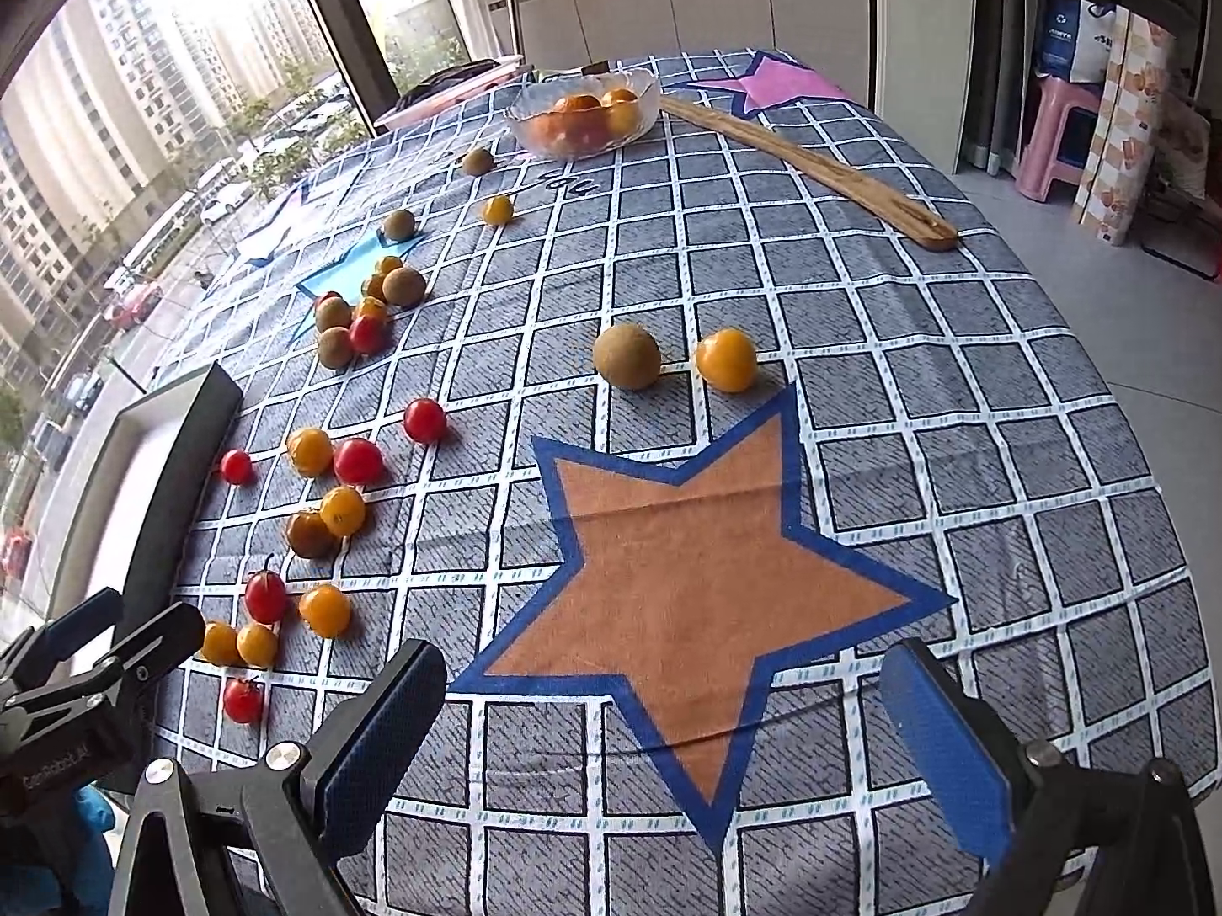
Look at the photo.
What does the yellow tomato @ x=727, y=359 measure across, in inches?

About 1.0 in

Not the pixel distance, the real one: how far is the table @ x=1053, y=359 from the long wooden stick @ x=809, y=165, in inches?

About 7.8 in

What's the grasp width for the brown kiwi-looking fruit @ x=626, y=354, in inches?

About 1.1 in

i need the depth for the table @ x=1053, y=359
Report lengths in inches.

About 7.2 in

